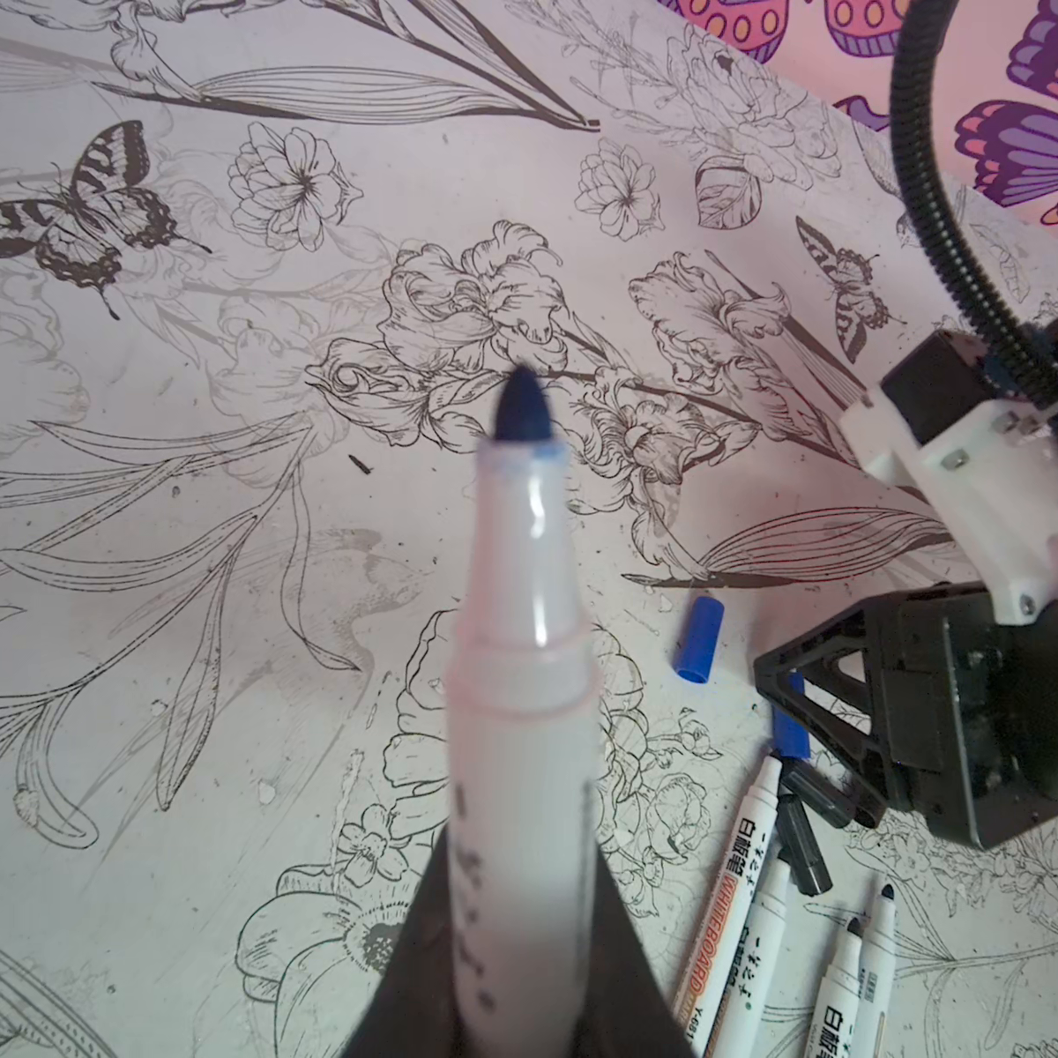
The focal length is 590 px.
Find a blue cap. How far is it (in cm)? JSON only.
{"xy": [698, 648], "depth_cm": 26.4}
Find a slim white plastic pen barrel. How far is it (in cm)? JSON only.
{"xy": [833, 1026], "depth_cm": 23.1}
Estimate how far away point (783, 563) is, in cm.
29.9
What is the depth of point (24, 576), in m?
0.20
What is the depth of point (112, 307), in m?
0.23
